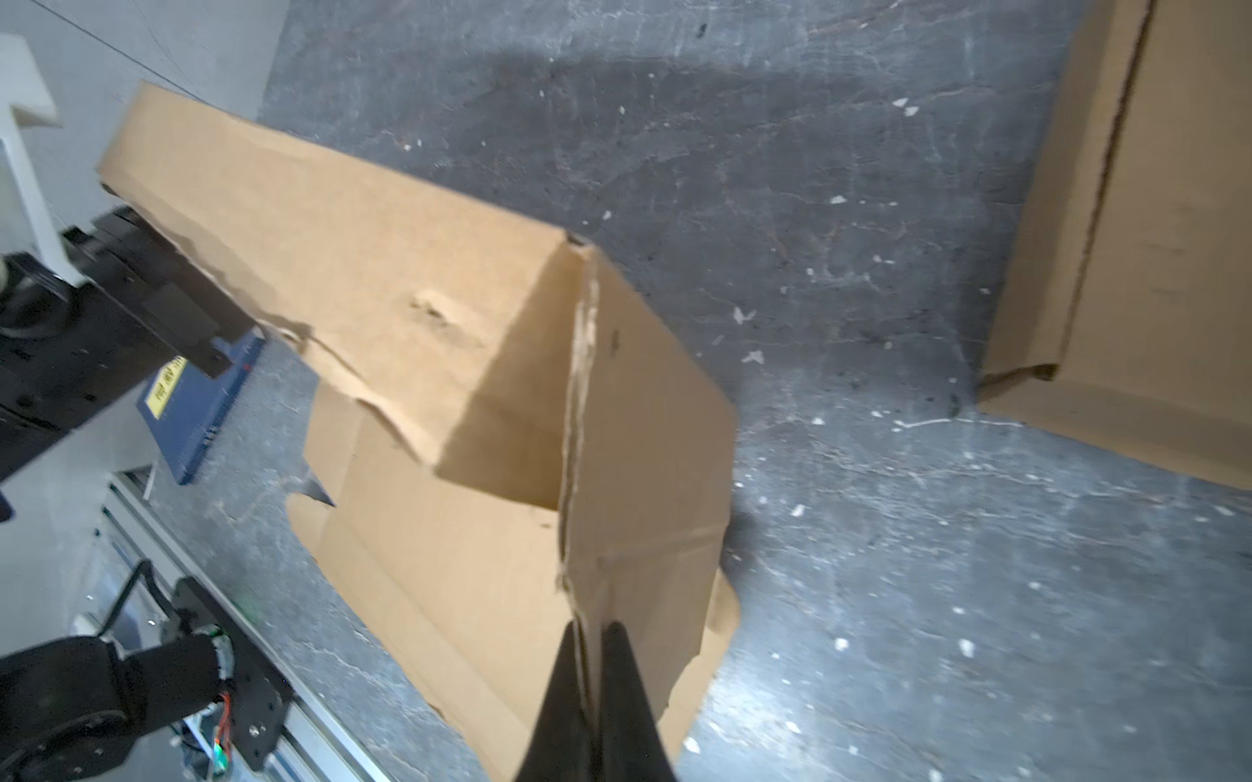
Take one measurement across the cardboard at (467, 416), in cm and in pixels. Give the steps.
Physical span ≈ 32.2 cm
Opposite edges: (217, 111), (699, 700)
Apparent span = √((699 - 217)² + (700 - 111)²) = 761 px
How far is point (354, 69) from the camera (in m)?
0.433
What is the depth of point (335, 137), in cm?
43.4
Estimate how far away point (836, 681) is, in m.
0.216
